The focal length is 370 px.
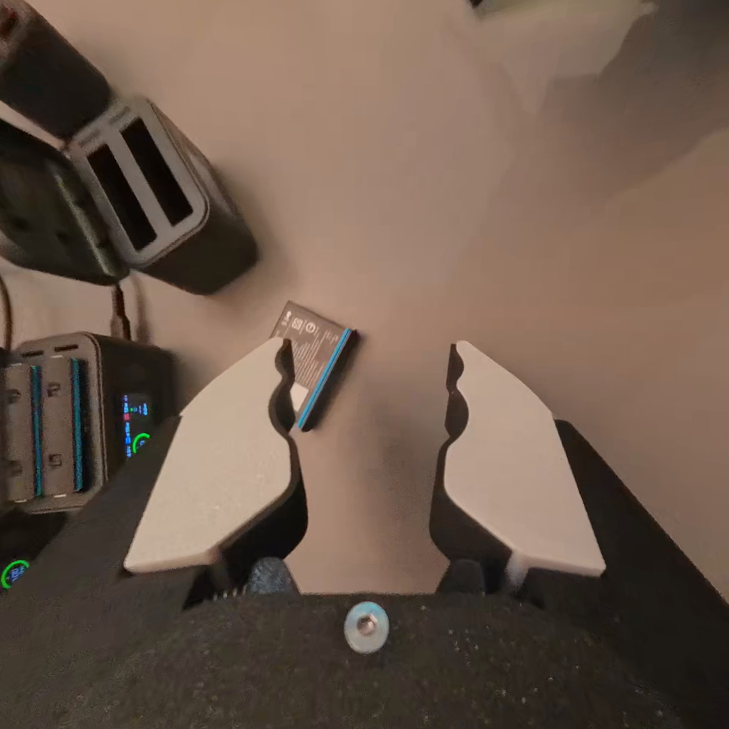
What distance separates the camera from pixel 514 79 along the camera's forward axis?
0.625ft

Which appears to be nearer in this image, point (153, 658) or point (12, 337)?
point (153, 658)

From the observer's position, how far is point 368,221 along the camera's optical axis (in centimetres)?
19.9

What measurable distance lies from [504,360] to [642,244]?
83 mm

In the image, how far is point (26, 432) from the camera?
6.27 inches

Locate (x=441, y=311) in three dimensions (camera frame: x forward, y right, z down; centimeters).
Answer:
(18.7, 4.0, -2.6)

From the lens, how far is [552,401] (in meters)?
0.173

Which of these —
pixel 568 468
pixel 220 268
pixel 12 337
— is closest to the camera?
pixel 568 468

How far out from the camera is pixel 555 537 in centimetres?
6.3

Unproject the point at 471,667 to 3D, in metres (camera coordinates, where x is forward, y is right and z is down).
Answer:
(0.045, 0.013, 0.037)

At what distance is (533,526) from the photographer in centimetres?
6.5

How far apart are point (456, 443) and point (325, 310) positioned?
132 millimetres

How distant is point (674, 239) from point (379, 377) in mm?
152

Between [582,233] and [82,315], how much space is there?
279 millimetres

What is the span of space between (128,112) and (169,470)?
0.179m

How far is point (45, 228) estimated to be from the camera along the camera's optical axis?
15.1 cm

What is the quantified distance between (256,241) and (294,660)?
0.201 m

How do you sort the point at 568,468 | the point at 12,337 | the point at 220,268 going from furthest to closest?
1. the point at 12,337
2. the point at 220,268
3. the point at 568,468

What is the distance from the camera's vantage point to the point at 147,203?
0.166 meters

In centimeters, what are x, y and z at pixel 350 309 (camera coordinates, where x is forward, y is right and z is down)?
(19.6, -0.6, -2.8)

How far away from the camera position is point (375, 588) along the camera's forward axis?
0.180m

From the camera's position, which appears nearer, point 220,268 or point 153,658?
point 153,658

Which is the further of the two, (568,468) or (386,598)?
(568,468)
